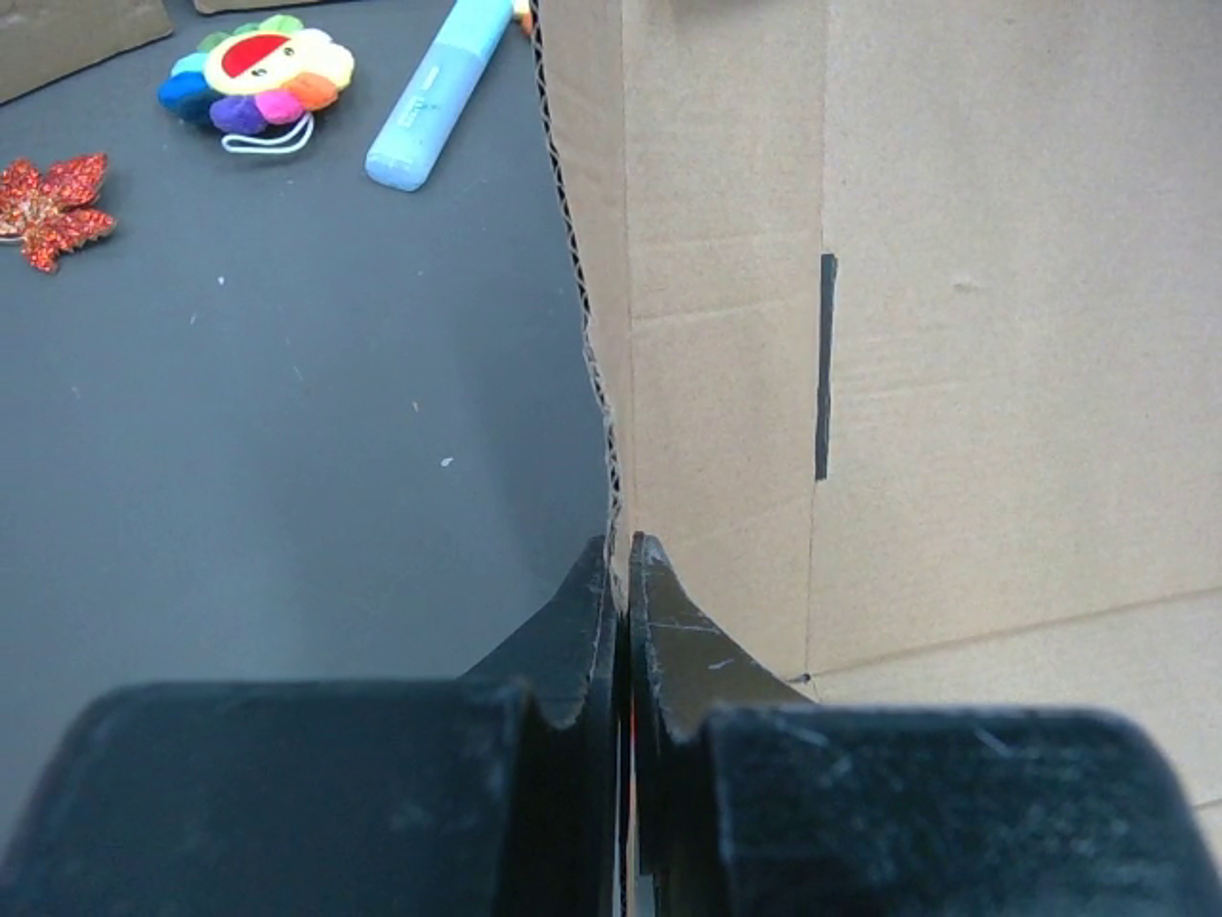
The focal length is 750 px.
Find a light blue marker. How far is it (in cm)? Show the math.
Position in the image: (405, 151)
Edges: (415, 75), (465, 103)
Apparent size = √((465 - 415)² + (103 - 75)²) = 57 px
Actual size ≈ 2.2 cm
Depth = focal length · actual size / apparent size = 750 · 2.2 / 57 = 28.9 cm
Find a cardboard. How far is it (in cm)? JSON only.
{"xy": [52, 39], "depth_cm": 28.0}
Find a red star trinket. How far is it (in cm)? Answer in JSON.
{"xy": [48, 214], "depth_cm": 25.1}
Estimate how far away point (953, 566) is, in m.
0.22
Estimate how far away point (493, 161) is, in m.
0.30
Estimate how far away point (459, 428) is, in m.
0.24
